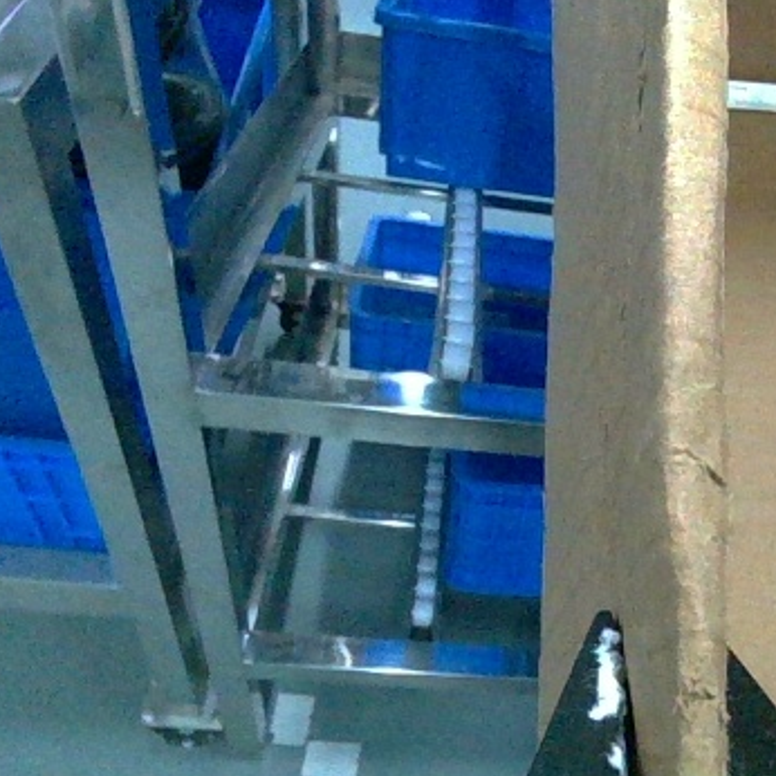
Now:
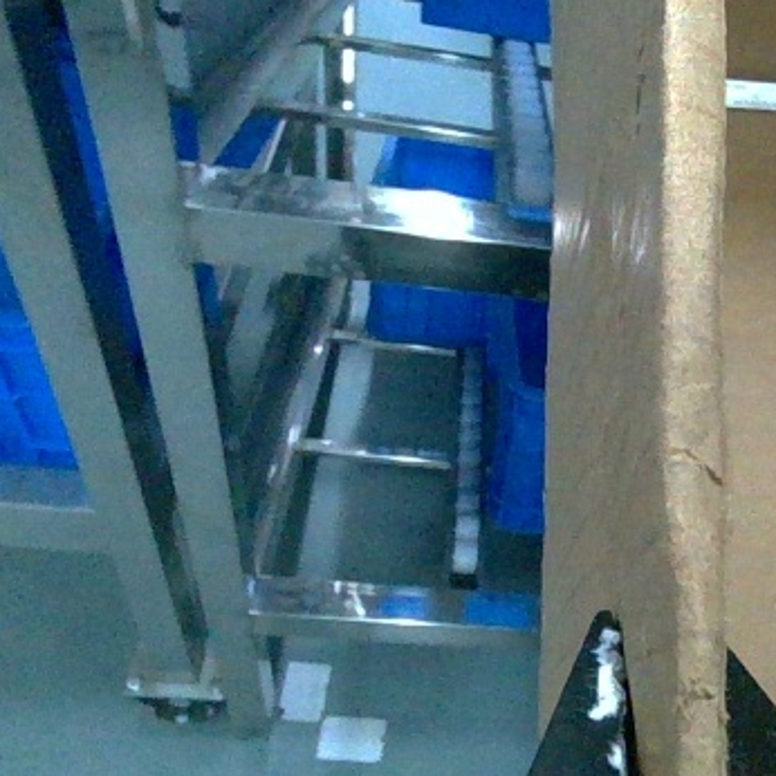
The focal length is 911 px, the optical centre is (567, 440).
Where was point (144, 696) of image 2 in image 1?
[156, 726]
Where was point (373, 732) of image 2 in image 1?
[349, 754]
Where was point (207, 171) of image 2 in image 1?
[211, 357]
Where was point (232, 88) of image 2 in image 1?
[230, 259]
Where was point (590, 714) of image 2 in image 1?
on the gripper
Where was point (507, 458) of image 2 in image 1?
[458, 532]
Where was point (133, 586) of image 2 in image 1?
[150, 642]
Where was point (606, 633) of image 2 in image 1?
on the gripper
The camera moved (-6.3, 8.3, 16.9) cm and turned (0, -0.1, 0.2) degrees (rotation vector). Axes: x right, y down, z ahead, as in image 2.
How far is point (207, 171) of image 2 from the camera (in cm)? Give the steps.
Match in image 1: (211, 357)
Lens distortion: small
Without the rotation = (211, 357) rotated by (0, 0.1, -0.2) degrees = (213, 358)
Disparity in y = 358 - 171 = 187 px
Pixels from centre = 358 - 440 = -82 px
Depth = (focal length · move down - pixels from centre · move ahead) / disparity = (911 · 8.3 - (-82) · 16.9) / 187 = (7561.3 - (-1385.8)) / 187 = 8947.1 / 187 = 47.8 cm
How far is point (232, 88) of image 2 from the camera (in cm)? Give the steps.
Match in image 1: (230, 259)
Lens distortion: small
Without the rotation = (230, 259) rotated by (0, 0.1, -0.2) degrees = (231, 260)
Disparity in y = 260 - 88 = 172 px
Pixels from centre = 260 - 440 = -180 px
Depth = (focal length · move down - pixels from centre · move ahead) / disparity = (911 · 8.3 - (-180) · 16.9) / 172 = (7561.3 - (-3042)) / 172 = 10603.3 / 172 = 61.6 cm
